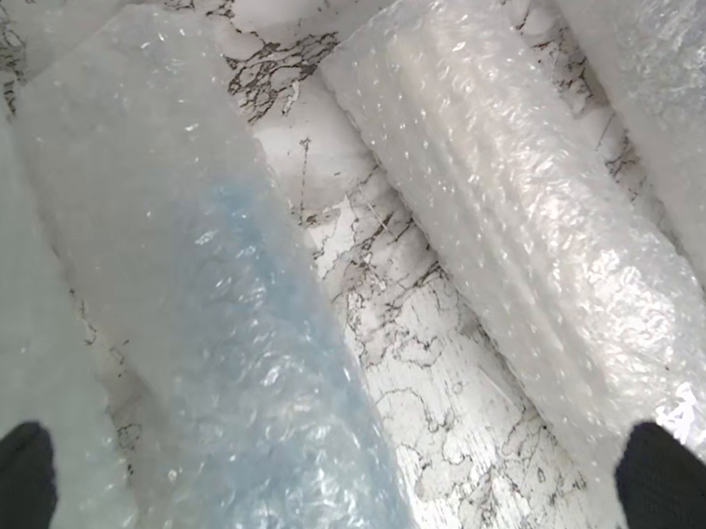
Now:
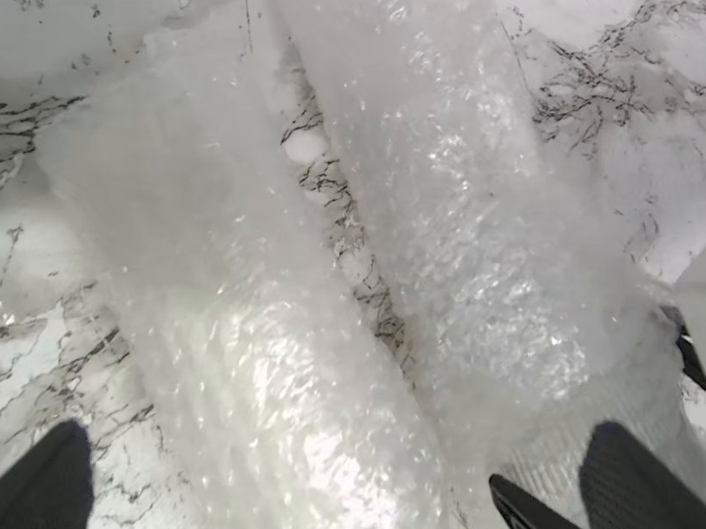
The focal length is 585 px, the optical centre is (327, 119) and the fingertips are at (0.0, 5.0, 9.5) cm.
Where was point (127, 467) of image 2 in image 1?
[417, 323]
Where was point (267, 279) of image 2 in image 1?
[544, 134]
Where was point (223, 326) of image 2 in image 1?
[518, 173]
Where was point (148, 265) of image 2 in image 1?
[447, 137]
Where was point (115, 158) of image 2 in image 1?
[407, 57]
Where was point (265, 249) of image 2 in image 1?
[539, 112]
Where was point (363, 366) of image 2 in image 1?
[624, 202]
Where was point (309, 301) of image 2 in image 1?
[577, 151]
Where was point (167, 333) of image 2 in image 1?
[466, 189]
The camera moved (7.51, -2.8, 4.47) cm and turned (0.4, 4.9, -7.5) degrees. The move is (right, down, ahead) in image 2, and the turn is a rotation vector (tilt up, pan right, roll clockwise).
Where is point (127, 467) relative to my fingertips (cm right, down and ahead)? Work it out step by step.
Match in image 1: (417, 323)
Lens distortion: small
Without the rotation = (417, 323) rotated by (-0.4, -4.9, 7.5) degrees = (339, 333)
Disparity in x = 339 − 127 = 212 px
Pixels from centre = 339 − 327 = 12 px
Depth = (focal length × move right − pixels from centre × move ahead) / disparity = (585 × 7.51 − 12 × 4.47) / 212 = (4393.35 − 53.64) / 212 = 4339.71 / 212 = 20.5 cm
Right of the camera ≈ -7.1 cm
Down from the camera ≈ 11.5 cm
From the fingertips = (right, down, depth) − fingertips = (-7.1, 11.5, 20.5) − (0.0, 5.0, 9.5) = (-7.1, 6.5, 11.0) cm
Is that point where the fingertips would close? no
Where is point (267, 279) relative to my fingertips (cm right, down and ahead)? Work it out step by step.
Match in image 1: (544, 134)
Lens distortion: small
Without the rotation = (544, 134) rotated by (-0.4, -4.9, 7.5) degrees = (485, 162)
Disparity in x = 485 − 267 = 218 px
Pixels from centre = 485 − 327 = 158 px
Depth = (focal length × move right − pixels from centre × move ahead) / disparity = (585 × 7.51 − 158 × 4.47) / 218 = (4393.35 − 706.26) / 218 = 3687.09 / 218 = 16.9 cm
Right of the camera ≈ -1.7 cm
Down from the camera ≈ 4.3 cm
From the fingertips = (right, down, depth) − fingertips = (-1.7, 4.3, 16.9) − (0.0, 5.0, 9.5) = (-1.7, -0.7, 7.4) cm
Is that point where the fingertips would close? no
